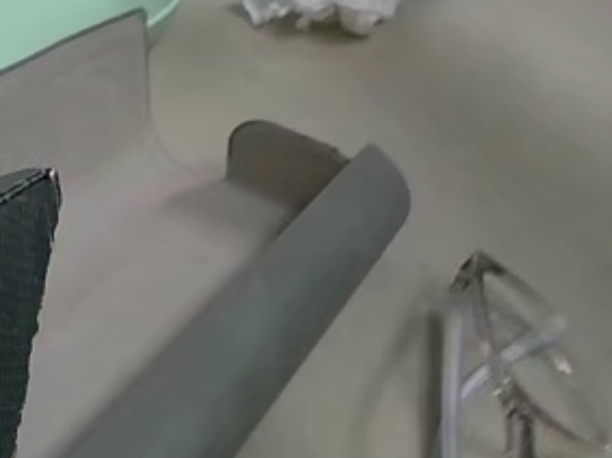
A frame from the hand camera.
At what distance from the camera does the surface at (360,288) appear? 23.7 centimetres
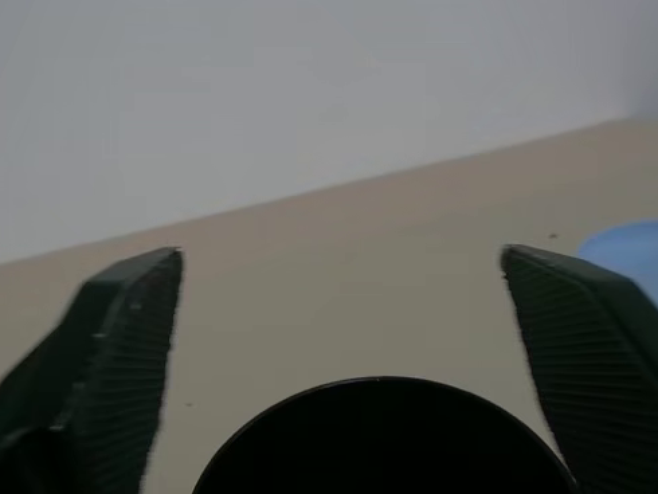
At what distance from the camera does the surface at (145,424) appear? 8.0 centimetres
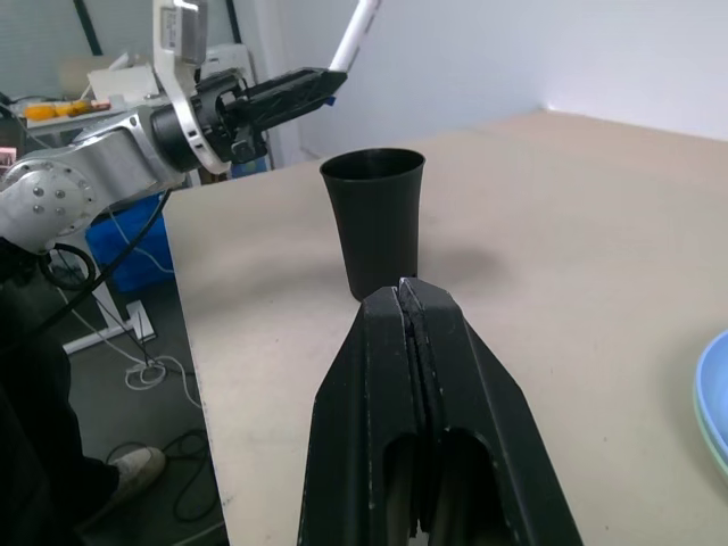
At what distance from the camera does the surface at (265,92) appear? 32.5 centimetres
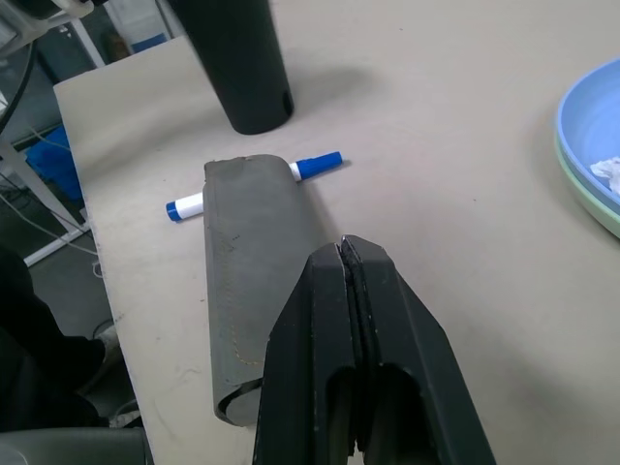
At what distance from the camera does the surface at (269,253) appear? 19.7 centimetres
